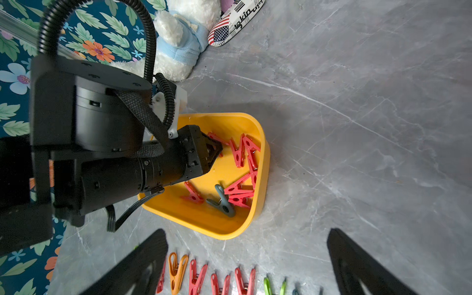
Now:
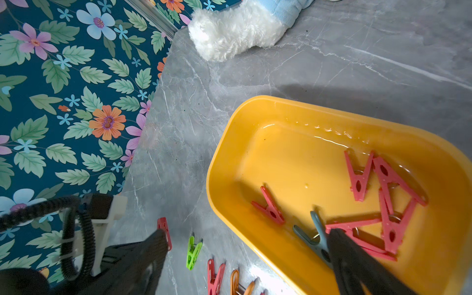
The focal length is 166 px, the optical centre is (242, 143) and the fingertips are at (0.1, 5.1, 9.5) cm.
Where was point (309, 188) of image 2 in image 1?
[215, 171]
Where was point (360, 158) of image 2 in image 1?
[236, 141]
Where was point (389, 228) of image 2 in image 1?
[253, 176]
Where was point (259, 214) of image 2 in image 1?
[186, 203]
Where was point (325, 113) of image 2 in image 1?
[216, 116]
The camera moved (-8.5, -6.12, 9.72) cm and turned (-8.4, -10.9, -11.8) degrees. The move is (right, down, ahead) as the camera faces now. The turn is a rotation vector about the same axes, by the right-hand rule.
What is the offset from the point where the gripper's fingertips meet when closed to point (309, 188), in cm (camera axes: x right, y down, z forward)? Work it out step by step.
Match in image 1: (215, 171)
Lens distortion: small
Corrected for the turn = (215, 171) rotated by (8.4, 10.9, 11.8) degrees = (244, 144)
Shift in x = 244 - 309 = -65 px
Pixels from centre = 244 - 242 = 2 px
Depth = (focal length · move right - pixels from centre · move ahead) / shift = (166 · (-8.5) - 2 · 9.72) / (-65) = (-1411 - 19.44) / (-65) = -1430.44 / (-65) = 22.0 cm
Right of the camera ≈ 8.9 cm
Down from the camera ≈ 5.5 cm
From the fingertips = (right, down, depth) - fingertips = (8.9, 5.5, 22.0) - (0.1, 5.1, 9.5) = (8.8, 0.4, 12.5) cm
Is that point where the fingertips would close? no
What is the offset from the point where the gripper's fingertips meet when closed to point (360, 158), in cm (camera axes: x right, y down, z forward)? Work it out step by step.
Match in image 1: (236, 141)
Lens distortion: small
Corrected for the turn = (236, 141) rotated by (8.4, 10.9, 11.8) degrees = (271, 118)
Shift in x = 271 - 360 = -89 px
Pixels from centre = 271 - 242 = 29 px
Depth = (focal length · move right - pixels from centre · move ahead) / shift = (166 · (-8.5) - 29 · 9.72) / (-89) = (-1411 - 281.88) / (-89) = -1692.88 / (-89) = 19.0 cm
Right of the camera = (x - centre x) · depth / focal length = (360 - 242) · 19.0 / 166 = 13.5 cm
Down from the camera = (y - centre y) · depth / focal length = (158 - 143) · 19.0 / 166 = 1.7 cm
From the fingertips = (right, down, depth) - fingertips = (13.5, 1.7, 19.0) - (0.1, 5.1, 9.5) = (13.4, -3.4, 9.5) cm
Is that point where the fingertips would close? no
